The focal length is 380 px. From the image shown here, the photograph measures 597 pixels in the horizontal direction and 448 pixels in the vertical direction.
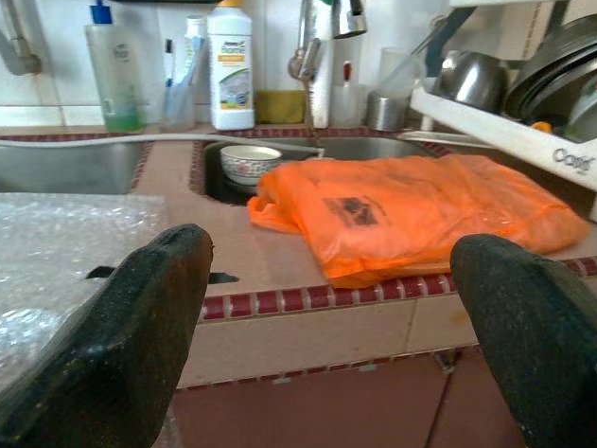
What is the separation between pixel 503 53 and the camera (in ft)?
2.735

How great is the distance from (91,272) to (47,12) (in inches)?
23.14

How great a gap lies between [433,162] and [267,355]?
295mm

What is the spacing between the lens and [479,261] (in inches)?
3.55

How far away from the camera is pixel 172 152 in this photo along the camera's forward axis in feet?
1.952

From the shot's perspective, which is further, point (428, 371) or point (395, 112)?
point (395, 112)

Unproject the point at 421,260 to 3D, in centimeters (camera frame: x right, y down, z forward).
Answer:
(9.9, 2.9, 30.5)

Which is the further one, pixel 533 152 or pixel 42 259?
pixel 533 152

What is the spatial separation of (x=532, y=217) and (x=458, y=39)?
60.9 cm

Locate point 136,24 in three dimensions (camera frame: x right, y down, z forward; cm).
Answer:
(-28.6, -35.3, 66.4)

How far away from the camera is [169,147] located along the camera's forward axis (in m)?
0.614

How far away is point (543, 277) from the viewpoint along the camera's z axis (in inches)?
2.81

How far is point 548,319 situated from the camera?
66 millimetres

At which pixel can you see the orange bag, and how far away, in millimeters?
[411,219], 313 millimeters

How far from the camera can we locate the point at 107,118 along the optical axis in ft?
2.227

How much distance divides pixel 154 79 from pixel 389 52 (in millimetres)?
444

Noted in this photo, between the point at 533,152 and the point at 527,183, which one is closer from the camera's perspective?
the point at 527,183

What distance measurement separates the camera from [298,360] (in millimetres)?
319
